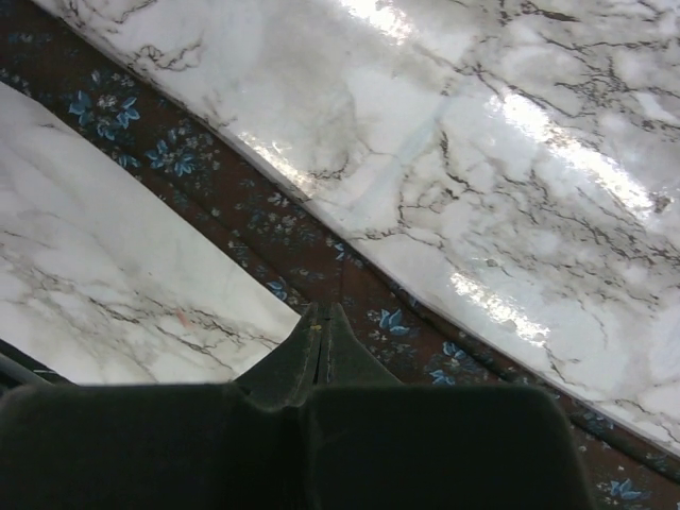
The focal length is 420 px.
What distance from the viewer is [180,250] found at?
210mm

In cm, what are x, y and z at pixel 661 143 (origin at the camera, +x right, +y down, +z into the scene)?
(12.4, -4.4, 16.0)

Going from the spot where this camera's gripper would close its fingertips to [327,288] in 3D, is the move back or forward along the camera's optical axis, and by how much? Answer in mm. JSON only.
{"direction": "forward", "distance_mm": 45}

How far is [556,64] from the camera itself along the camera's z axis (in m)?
0.155

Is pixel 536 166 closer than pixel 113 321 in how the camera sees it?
Yes

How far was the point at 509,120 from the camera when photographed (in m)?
0.165

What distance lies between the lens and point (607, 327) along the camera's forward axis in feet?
0.629

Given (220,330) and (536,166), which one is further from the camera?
(220,330)

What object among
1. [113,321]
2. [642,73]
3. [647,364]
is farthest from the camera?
[113,321]

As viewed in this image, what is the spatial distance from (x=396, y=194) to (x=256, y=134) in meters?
0.067

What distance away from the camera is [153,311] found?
0.227 metres

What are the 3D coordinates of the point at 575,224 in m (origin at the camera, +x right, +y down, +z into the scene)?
(0.099, -0.014, 0.176)

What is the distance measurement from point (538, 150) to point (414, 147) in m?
0.049

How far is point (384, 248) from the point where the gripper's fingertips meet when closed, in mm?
56

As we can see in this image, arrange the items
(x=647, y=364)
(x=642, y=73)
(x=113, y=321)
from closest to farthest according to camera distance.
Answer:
(x=642, y=73)
(x=647, y=364)
(x=113, y=321)

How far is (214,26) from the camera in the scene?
16.8 cm

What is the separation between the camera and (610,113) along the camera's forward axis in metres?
0.159

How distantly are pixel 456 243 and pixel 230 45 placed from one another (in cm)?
12.8

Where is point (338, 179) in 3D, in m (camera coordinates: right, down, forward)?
(-0.002, -0.034, 0.184)

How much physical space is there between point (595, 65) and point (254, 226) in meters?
0.149

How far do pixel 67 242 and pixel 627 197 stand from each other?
0.878 ft

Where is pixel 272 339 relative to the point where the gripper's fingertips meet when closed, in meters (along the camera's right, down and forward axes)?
(-0.031, 0.024, 0.073)

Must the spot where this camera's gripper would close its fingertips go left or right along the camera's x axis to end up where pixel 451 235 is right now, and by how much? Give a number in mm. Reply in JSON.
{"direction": "right", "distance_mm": 54}

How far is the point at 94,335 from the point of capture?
24.0cm

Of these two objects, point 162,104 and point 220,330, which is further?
point 220,330

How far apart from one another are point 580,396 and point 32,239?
29.7cm

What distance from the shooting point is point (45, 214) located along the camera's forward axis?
8.43 inches
